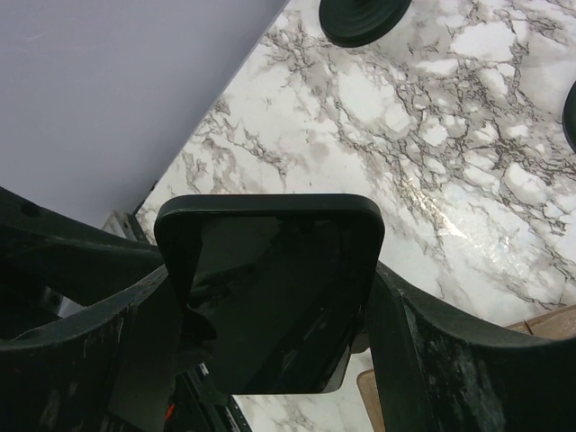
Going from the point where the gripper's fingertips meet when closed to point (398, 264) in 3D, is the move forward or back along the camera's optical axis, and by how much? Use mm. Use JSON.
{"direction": "forward", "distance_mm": 188}

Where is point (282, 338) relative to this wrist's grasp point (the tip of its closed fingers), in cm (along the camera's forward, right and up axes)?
(0.1, 0.3, -3.2)

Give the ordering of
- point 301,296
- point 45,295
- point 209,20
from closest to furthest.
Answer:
1. point 301,296
2. point 45,295
3. point 209,20

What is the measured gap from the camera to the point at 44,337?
0.242ft

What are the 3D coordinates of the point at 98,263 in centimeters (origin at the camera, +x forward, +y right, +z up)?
(16.1, -8.8, -2.1)

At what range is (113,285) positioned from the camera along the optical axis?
0.573ft

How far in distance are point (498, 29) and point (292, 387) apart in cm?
36.2

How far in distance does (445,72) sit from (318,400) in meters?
0.351

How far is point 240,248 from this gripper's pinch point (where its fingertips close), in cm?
3.9

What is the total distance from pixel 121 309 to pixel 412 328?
74mm

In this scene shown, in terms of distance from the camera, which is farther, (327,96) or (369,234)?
(327,96)

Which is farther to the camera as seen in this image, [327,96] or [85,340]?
[327,96]

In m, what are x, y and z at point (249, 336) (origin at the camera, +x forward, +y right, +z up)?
(0.148, -0.017, -0.049)

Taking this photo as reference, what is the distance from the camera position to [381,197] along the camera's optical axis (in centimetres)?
35.9

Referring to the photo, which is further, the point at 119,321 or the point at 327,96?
the point at 327,96

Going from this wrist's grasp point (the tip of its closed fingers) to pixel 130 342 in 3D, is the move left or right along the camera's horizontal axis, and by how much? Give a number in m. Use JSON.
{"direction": "left", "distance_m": 0.036}

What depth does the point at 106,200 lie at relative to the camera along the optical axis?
22.75 inches

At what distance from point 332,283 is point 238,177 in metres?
0.361

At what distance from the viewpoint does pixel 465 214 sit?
0.314m

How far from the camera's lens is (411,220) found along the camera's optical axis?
0.339 metres

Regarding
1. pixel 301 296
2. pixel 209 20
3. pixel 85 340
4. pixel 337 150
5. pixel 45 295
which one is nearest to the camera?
pixel 85 340

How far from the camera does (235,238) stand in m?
0.109

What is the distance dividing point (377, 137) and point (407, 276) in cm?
14.8

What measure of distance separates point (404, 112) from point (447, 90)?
0.045 metres

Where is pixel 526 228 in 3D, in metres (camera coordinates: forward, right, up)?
(0.288, 0.195, -0.008)

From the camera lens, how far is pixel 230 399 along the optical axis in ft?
1.347

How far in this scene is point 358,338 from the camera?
15.3 centimetres
